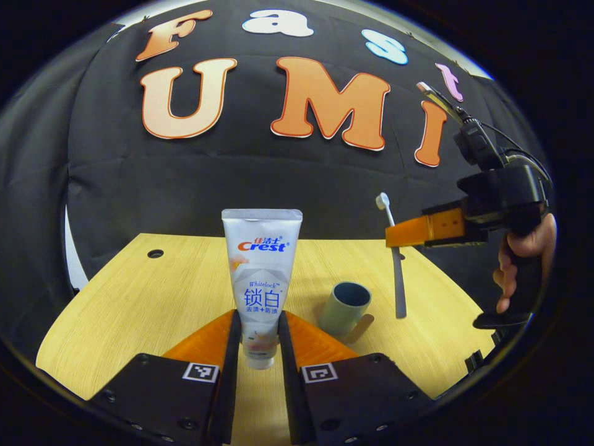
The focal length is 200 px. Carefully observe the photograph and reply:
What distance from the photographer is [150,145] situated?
44.2cm

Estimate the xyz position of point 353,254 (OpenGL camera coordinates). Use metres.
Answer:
(0.199, -0.122, -0.659)

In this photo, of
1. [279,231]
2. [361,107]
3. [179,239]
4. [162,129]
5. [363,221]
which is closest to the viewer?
[279,231]

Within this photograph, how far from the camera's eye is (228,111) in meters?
0.456

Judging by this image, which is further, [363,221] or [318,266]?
[363,221]

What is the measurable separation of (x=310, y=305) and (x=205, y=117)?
62.8cm

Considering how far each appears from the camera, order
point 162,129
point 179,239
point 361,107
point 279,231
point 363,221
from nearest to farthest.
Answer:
point 279,231, point 162,129, point 361,107, point 179,239, point 363,221

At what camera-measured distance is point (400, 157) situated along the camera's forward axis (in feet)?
2.013

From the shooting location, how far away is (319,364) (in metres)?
0.068

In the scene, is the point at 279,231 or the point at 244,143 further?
the point at 244,143

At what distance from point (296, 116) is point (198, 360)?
0.606 meters

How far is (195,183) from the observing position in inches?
21.31

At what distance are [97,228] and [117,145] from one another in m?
0.341

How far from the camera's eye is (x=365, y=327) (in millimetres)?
283

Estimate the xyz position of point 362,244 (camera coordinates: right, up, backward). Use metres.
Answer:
(0.257, -0.091, -0.741)

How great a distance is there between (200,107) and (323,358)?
638mm

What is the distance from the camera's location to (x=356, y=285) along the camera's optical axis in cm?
36.3

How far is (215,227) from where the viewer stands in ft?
2.076

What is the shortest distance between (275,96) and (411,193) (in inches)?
24.89

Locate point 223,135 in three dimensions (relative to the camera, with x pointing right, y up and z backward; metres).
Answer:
(-0.199, 0.288, -0.491)

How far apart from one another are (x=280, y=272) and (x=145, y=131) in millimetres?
646

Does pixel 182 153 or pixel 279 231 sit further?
pixel 182 153

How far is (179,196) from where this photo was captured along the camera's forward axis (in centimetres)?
54.8
